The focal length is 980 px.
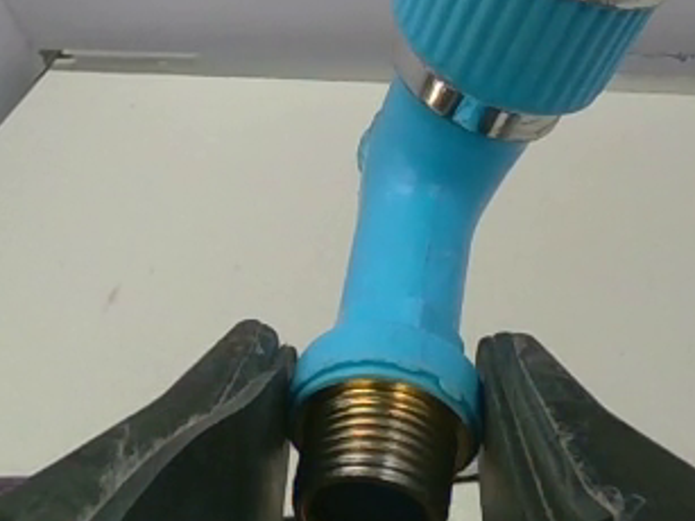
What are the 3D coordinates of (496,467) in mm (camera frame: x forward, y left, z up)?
(127, -20, -27)

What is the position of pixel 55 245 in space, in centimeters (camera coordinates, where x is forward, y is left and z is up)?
(84.4, 24.7, 1.3)

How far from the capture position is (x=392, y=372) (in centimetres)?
12.6

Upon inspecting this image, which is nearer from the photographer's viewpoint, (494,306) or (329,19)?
(494,306)

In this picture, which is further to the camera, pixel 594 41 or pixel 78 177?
pixel 78 177

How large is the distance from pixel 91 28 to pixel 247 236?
0.391 metres

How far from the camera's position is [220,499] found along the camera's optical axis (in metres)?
0.099

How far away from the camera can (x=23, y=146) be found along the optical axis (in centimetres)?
96.0

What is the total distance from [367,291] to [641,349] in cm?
50.3

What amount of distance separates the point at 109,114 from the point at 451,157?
2.790 ft

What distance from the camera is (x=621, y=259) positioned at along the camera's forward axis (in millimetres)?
661

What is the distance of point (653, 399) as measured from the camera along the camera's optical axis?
0.583 m

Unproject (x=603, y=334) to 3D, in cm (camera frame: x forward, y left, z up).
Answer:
(62.3, -16.6, -4.7)

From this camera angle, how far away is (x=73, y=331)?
76.5 centimetres

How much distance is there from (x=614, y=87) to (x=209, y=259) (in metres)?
0.354

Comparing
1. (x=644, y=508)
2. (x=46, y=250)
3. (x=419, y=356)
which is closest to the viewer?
(x=644, y=508)

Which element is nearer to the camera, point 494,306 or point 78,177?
point 494,306

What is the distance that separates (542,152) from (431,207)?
62.3 cm

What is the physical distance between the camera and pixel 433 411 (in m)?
0.126

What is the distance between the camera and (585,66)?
13.7 centimetres

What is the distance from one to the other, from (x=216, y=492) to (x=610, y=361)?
54.3cm

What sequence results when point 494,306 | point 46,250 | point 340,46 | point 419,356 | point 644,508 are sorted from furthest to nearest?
point 340,46, point 46,250, point 494,306, point 419,356, point 644,508

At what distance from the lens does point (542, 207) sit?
71.5 cm
